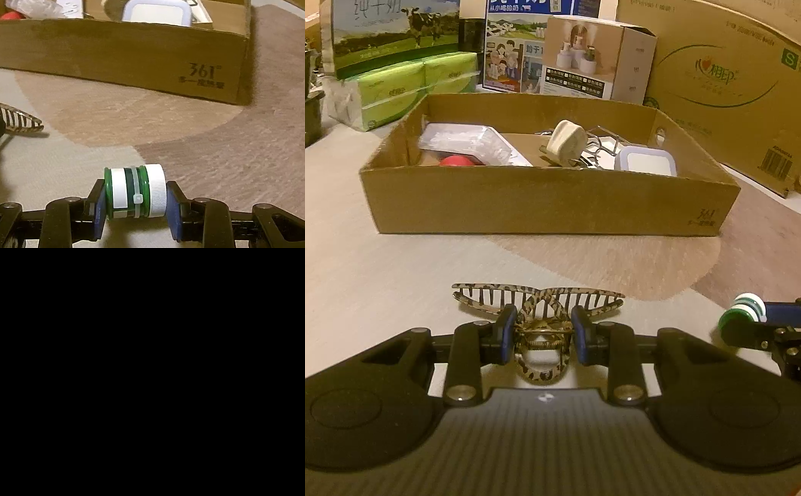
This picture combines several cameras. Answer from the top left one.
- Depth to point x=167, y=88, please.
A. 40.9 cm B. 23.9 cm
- B.
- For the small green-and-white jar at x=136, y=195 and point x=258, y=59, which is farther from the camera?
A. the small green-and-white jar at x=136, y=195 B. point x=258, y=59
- B.
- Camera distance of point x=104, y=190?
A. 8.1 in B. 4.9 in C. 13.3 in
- B.
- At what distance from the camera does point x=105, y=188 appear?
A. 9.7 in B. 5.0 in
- B.
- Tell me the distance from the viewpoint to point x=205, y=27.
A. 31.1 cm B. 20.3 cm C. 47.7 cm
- A.
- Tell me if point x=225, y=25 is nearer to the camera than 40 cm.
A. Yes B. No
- A.
